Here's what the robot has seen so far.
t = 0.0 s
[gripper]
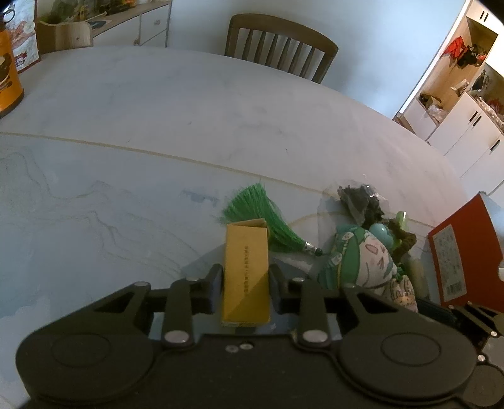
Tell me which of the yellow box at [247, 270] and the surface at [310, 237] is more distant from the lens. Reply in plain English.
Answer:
I think the surface at [310, 237].
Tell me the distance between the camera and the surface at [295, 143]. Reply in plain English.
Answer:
I'd say 0.290 m.
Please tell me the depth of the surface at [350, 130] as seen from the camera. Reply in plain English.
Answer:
0.349 m, roughly.
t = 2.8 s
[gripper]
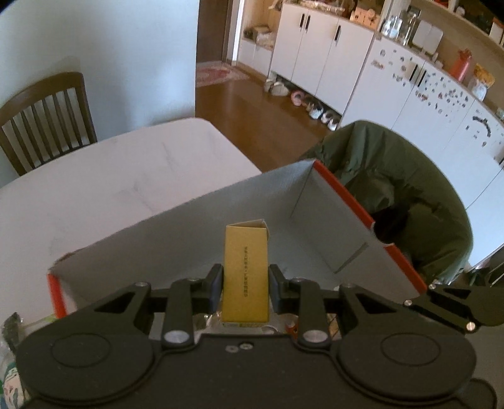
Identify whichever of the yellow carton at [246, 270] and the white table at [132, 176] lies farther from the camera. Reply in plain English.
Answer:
The white table is deeper.
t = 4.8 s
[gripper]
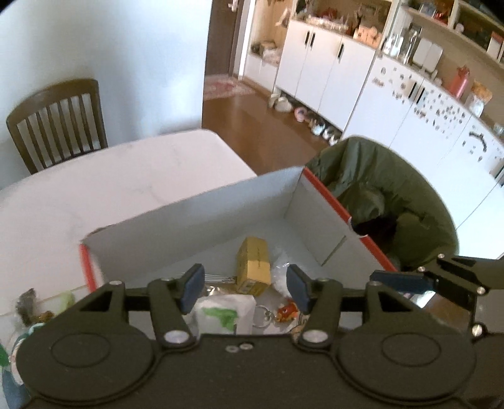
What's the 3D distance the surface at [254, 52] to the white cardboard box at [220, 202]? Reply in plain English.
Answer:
About 2.830 m, straight-line.
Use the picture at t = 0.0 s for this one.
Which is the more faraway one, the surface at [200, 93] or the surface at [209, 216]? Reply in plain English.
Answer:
I'd go with the surface at [200, 93].
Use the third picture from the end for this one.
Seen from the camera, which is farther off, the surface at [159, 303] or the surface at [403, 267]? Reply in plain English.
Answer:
Farther: the surface at [403, 267]
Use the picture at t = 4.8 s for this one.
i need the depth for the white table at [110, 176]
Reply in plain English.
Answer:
The white table at [110, 176] sits about 0.379 m away.
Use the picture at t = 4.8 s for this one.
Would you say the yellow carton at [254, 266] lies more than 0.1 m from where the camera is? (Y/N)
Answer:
Y
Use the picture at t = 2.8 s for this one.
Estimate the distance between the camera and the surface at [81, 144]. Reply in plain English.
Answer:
The surface at [81, 144] sits about 0.811 m away.
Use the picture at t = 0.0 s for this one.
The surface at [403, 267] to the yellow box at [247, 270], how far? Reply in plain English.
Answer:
About 0.198 m apart.
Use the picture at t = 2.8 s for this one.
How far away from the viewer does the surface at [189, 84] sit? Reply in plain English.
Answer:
About 1.067 m from the camera.
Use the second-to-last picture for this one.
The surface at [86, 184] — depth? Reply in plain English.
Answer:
Looks like 0.313 m.
